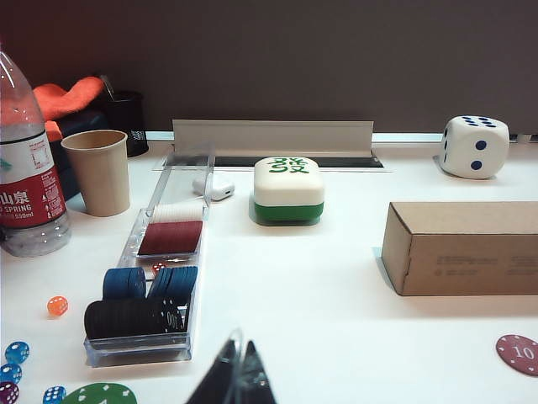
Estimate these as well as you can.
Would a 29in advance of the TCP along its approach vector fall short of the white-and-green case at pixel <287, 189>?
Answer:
No
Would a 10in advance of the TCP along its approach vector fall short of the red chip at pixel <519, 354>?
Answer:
No
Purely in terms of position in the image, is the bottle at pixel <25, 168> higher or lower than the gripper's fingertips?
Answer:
Higher
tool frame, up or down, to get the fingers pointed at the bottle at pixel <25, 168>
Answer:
Down
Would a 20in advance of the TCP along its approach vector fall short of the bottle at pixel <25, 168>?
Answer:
No
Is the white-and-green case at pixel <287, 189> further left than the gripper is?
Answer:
No
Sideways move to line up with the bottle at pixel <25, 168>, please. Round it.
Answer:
Left 23cm
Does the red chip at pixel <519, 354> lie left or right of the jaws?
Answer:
Right
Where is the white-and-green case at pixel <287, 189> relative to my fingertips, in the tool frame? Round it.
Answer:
Right 2cm; down 12cm; forward 33cm
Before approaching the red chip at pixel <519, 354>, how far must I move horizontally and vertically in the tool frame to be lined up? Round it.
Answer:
Right 20cm; down 17cm
